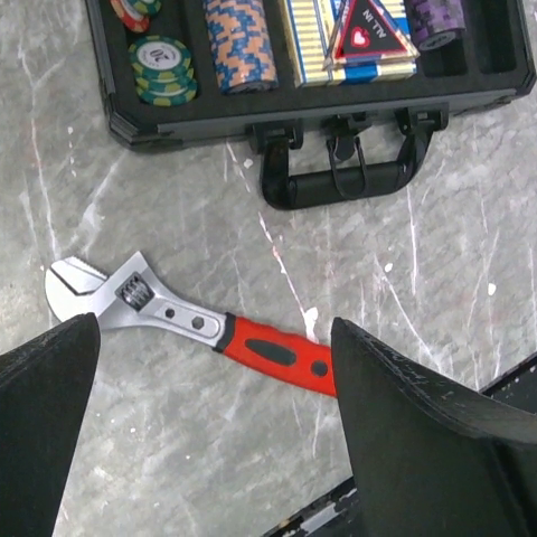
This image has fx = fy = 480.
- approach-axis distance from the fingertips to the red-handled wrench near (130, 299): 10.7 cm.
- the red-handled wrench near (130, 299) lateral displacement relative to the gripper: Left by 6.3 cm.
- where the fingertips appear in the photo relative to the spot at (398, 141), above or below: Below.
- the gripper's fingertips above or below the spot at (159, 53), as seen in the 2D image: Below.
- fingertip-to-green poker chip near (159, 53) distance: 22.4 cm.
